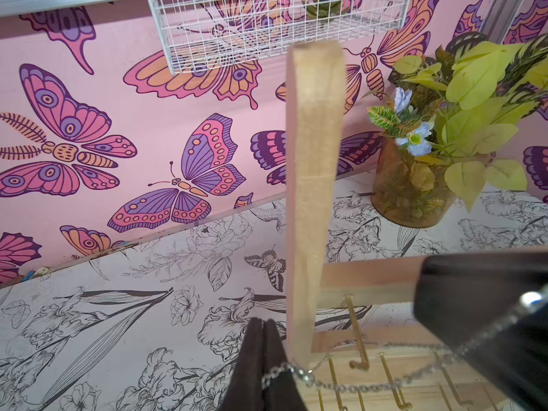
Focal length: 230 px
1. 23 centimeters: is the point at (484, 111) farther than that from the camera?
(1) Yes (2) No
1
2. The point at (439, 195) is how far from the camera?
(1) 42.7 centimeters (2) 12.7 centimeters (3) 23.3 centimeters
1
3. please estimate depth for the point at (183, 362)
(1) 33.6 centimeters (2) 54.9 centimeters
1
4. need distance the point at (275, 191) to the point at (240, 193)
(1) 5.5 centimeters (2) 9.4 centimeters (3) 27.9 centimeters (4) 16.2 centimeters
2
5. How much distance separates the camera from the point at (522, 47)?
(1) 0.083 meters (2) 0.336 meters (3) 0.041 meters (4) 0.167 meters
2
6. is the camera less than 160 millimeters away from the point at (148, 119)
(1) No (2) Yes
1
